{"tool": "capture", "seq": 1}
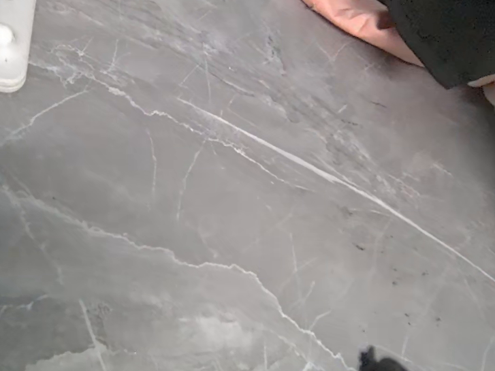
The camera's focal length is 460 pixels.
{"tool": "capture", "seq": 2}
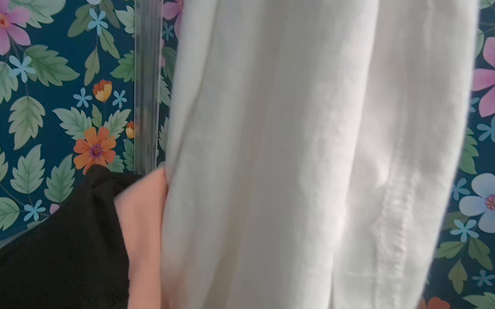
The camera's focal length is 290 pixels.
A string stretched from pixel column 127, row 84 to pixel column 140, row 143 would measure 114 millimetres.
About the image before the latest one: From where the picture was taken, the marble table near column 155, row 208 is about 258 millimetres away.
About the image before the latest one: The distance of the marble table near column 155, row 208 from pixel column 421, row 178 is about 225 millimetres.
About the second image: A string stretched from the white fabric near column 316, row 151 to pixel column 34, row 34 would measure 479 millimetres.
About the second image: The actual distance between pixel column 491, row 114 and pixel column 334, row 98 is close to 434 millimetres.
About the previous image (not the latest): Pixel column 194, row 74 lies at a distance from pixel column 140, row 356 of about 175 millimetres.
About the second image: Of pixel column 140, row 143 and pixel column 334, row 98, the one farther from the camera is pixel column 140, row 143.
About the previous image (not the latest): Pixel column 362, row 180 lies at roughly 356 millimetres from the camera.
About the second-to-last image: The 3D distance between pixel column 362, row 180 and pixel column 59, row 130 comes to 217 millimetres.
